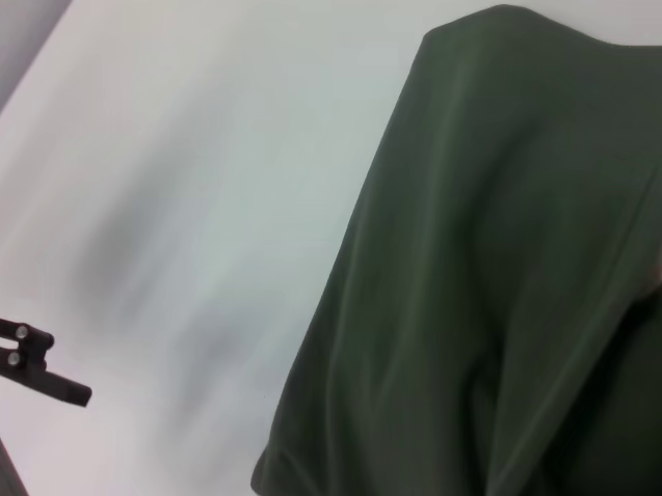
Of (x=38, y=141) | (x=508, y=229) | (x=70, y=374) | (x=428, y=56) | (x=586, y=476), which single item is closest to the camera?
(x=586, y=476)

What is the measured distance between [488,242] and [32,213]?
1.258ft

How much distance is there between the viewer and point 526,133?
0.961 feet

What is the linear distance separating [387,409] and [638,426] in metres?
0.101

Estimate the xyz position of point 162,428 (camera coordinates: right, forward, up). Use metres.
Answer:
(-0.099, 0.375, -0.106)

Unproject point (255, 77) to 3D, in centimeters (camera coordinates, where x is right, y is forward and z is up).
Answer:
(-5.1, 42.4, 11.5)

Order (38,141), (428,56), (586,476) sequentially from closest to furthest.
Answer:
(586,476)
(428,56)
(38,141)

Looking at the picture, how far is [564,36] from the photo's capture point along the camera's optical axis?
1.010 feet

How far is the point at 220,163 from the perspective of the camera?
417 mm

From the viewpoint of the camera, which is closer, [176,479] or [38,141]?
[176,479]

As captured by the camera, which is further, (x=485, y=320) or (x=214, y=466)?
(x=214, y=466)

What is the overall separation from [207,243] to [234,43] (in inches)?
5.82

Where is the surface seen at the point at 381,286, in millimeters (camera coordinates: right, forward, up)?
(25, 306, -19)

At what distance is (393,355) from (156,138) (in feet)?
0.867

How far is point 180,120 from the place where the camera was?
451 mm

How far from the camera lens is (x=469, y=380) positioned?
0.881 ft

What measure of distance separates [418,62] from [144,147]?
0.221 m

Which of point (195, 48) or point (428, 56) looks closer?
point (428, 56)

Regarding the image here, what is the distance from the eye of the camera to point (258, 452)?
13.21 inches

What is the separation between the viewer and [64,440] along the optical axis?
0.414m

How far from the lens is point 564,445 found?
244 mm

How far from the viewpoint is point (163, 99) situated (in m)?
0.468

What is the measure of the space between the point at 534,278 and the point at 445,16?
168 millimetres
